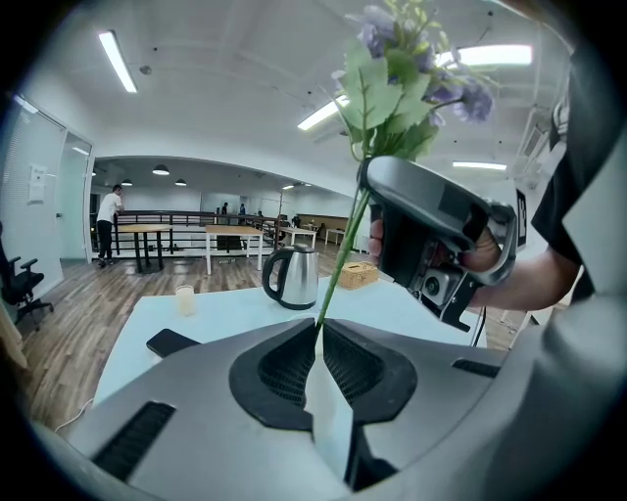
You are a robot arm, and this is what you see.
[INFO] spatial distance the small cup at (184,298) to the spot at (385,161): 52.6 centimeters
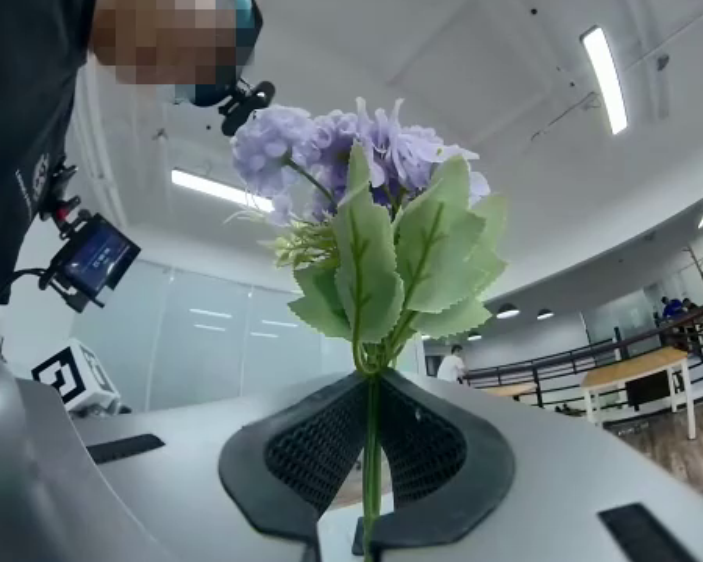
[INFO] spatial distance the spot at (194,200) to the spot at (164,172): 53.3 centimeters
